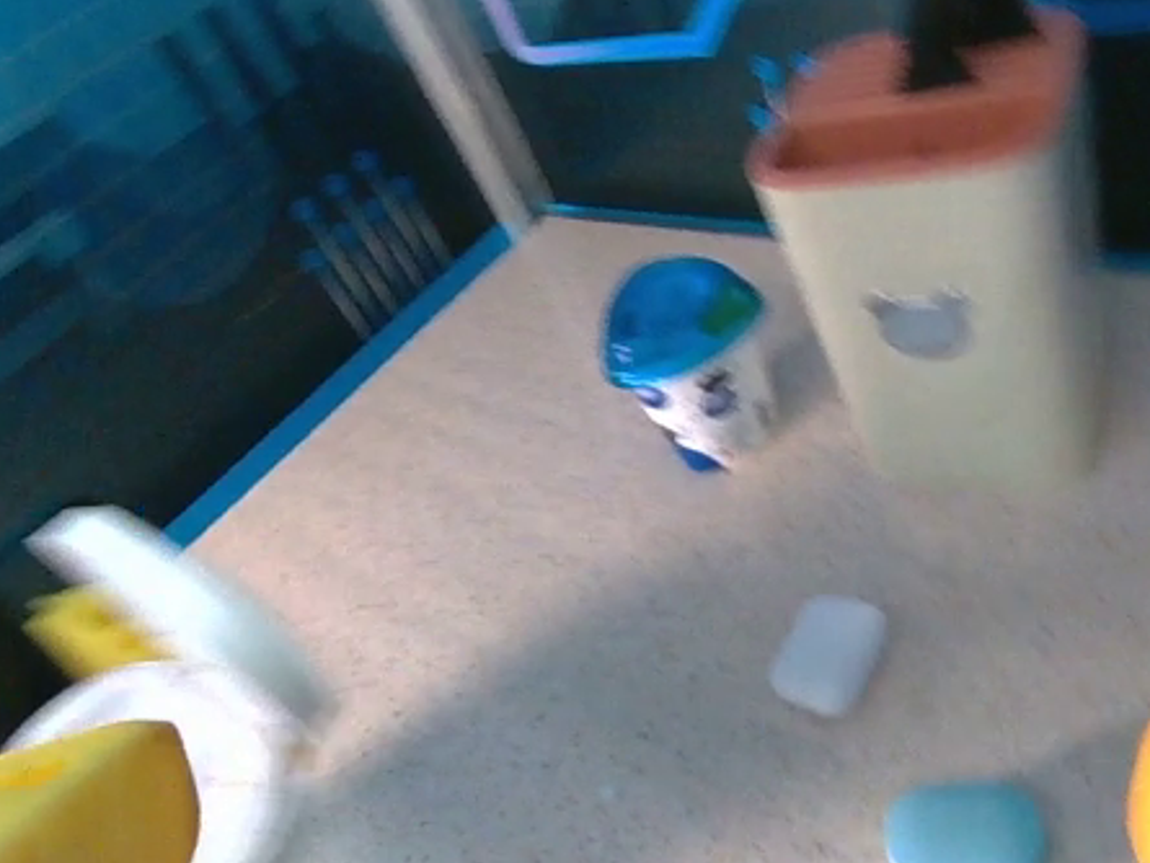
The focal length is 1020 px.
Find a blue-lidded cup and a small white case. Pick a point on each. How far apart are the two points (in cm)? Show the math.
Blue-lidded cup: pixel (683, 321), depth ≈ 57.9 cm
Small white case: pixel (833, 647), depth ≈ 47.3 cm
Offset in the image plane ≈ 17.3 cm
Depth offset = 57.9 - 47.3 = 10.6 cm
Straight-line distance = √(offset in the image plane² + depth offset²) = √(17.3² + 10.6²) = 20.3 cm
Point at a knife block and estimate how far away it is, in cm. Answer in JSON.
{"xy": [931, 213], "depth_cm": 41.9}
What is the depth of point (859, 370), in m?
0.509
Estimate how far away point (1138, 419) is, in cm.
53.1
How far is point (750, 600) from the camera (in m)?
0.539
